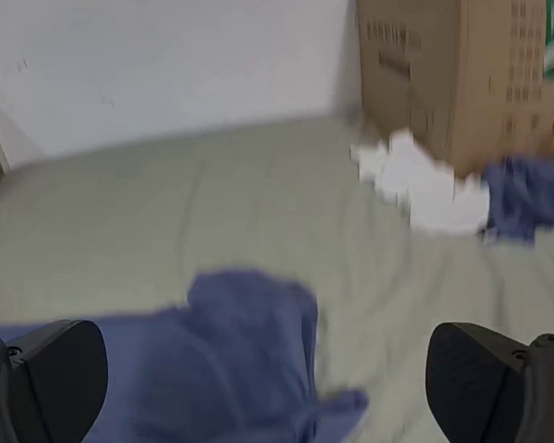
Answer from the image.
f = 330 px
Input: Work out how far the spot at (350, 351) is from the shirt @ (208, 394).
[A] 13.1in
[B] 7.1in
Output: B
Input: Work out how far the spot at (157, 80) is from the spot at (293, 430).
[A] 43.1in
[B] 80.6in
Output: A
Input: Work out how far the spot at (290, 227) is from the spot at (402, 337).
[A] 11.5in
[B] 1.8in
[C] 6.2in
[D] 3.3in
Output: A
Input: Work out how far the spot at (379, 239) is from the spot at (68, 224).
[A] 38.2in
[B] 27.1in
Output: B
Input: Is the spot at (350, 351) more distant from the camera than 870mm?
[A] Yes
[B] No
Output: B
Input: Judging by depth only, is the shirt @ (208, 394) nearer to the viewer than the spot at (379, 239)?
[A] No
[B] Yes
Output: B
